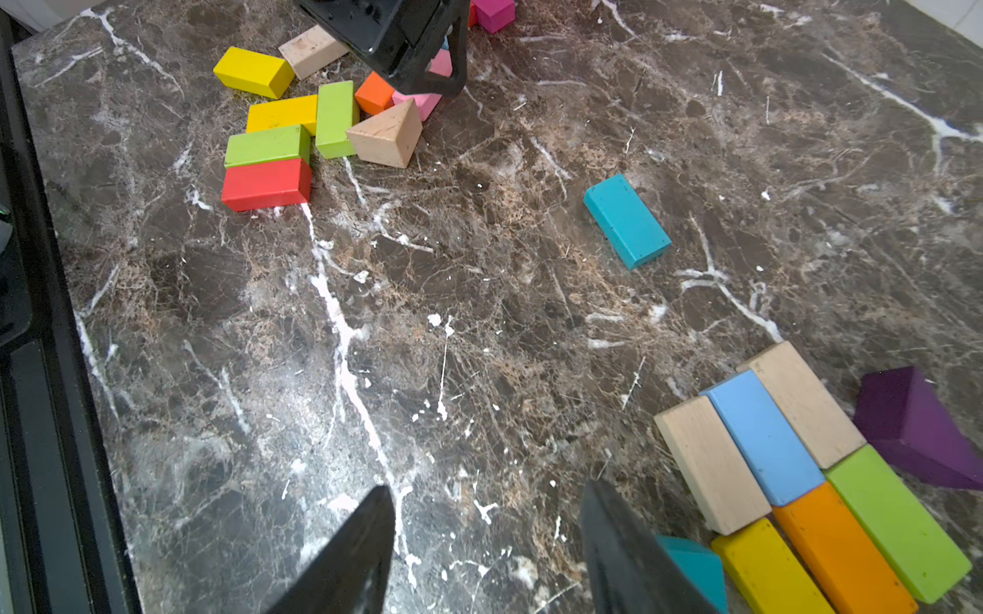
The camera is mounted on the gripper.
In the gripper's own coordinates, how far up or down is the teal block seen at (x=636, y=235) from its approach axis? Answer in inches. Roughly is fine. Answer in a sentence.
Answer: In the tool frame, the vertical correction needed to align with the teal block seen at (x=636, y=235) is 1 in up.
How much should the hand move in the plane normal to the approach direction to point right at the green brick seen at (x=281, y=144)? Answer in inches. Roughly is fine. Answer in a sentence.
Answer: The alignment correction needed for the green brick seen at (x=281, y=144) in the gripper's own frame is 7 in to the left and 3 in up.
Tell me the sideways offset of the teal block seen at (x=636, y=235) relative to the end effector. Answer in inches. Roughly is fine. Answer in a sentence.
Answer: The lateral shift required before the jaws line up with the teal block seen at (x=636, y=235) is 4 in to the right.
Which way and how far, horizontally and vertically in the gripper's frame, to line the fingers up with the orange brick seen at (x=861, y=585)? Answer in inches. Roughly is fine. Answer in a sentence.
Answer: Aligning the claw with the orange brick seen at (x=861, y=585) in the tool frame takes 7 in to the right and 4 in down.
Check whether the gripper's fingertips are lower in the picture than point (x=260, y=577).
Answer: No.
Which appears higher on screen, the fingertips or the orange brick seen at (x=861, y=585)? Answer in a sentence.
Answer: The fingertips are higher in the picture.
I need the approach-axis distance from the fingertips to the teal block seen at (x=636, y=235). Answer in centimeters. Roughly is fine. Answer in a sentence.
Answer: Ignoring sideways offset, the teal block seen at (x=636, y=235) is ahead of the fingertips along the tool axis by 16 cm.
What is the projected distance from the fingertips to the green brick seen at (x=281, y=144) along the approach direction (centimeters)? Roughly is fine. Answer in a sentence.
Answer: To be level with the green brick seen at (x=281, y=144), the gripper must still advance 23 cm.
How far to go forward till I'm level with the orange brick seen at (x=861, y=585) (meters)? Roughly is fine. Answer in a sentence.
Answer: Along the gripper's pointing direction, the orange brick seen at (x=861, y=585) lies ahead of the fingertips by 0.03 m.
